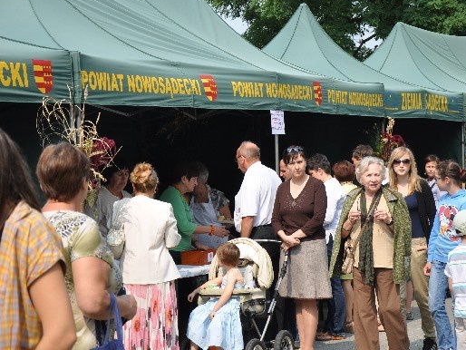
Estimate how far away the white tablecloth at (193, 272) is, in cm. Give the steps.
Edge pixels: (178, 271), (209, 270)
True span ≈ 27.8 cm
Span in the image = sqrt((209 - 178)^2 + (271 - 270)^2) = 31 px
Focal length ≈ 920 px
Distance from the camera = focal length * true span / span in the image = 920 * 27.8 / 31 = 825.0 cm
